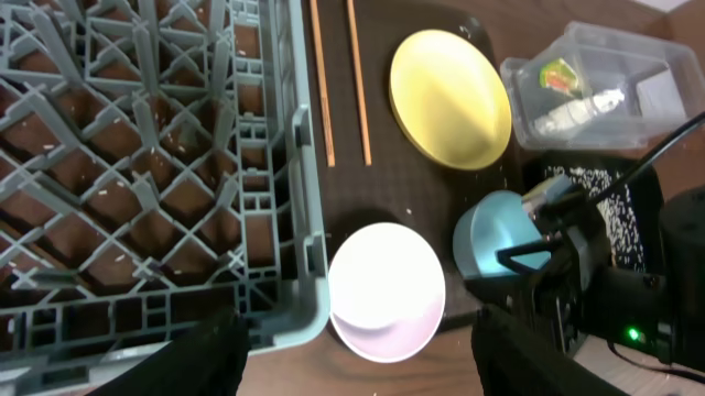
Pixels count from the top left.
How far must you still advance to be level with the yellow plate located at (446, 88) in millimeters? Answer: About 401 millimetres along the axis.
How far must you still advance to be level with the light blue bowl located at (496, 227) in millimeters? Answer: About 249 millimetres along the axis.
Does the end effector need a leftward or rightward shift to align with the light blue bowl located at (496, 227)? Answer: My answer: right.
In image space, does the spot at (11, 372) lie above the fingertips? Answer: No.
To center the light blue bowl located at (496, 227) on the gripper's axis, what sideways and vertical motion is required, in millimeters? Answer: It's 146 millimetres right and 118 millimetres down.
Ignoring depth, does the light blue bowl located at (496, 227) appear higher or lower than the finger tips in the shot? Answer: The light blue bowl located at (496, 227) is higher in the shot.
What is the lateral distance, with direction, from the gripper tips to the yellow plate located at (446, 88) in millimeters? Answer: 116 millimetres right, more or less.
